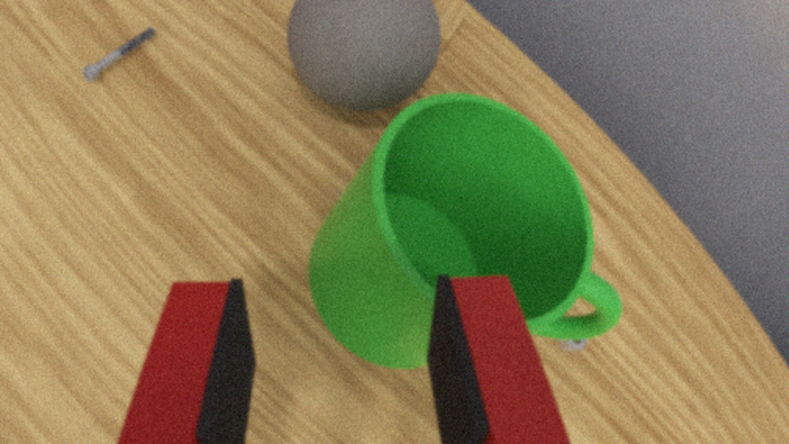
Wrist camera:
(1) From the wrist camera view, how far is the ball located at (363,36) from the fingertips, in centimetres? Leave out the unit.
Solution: 12.3
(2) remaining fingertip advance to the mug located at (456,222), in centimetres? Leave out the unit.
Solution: 11.6
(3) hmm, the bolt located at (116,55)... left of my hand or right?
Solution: left
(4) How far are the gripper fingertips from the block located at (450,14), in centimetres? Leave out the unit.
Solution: 22.1
